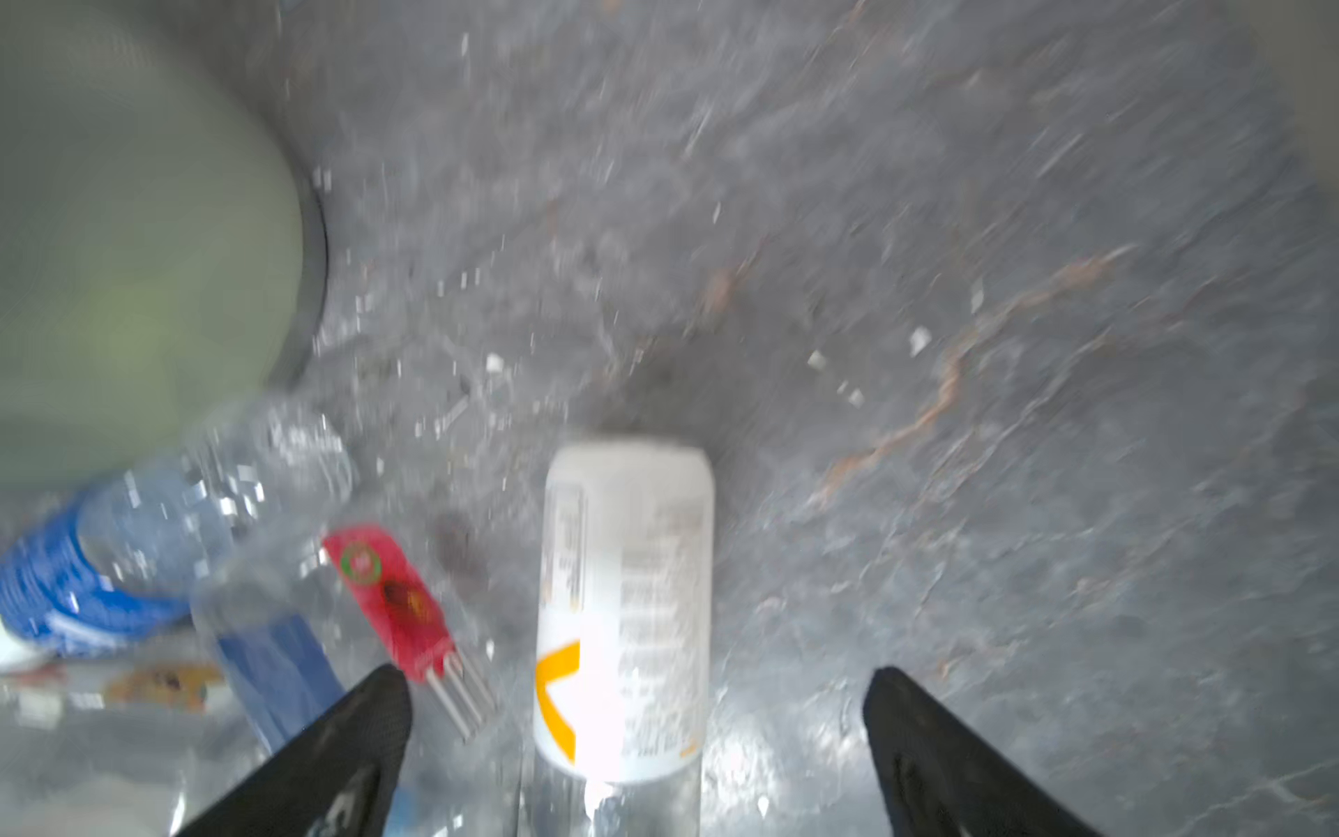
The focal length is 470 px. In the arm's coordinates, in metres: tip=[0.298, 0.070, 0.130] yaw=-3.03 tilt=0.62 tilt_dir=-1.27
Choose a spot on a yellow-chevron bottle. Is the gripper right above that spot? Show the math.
Yellow-chevron bottle: pixel (627, 616)
Where the gripper would land: (660, 605)
Offset right in the picture ≈ -0.011 m
Offset up in the picture ≈ -0.003 m
Picture right, in the arm's axes = (cos(yaw), sin(yaw)) = (cos(-3.03), sin(-3.03)) = (-0.994, -0.111)
Picture up, in the arm's axes = (-sin(yaw), cos(yaw)) = (0.111, -0.994)
Move = offset right × picture right + offset up × picture up = -0.011 × (-0.994, -0.111) + (-0.003) × (0.111, -0.994) = (0.011, 0.004) m
New position = tip + move = (0.298, 0.070) + (0.011, 0.004) = (0.309, 0.074) m
Length of the move = √(0.011² + 0.004²) = 0.012 m
Lined up (within 0.02 m)? 0.012 < 0.02, so yes
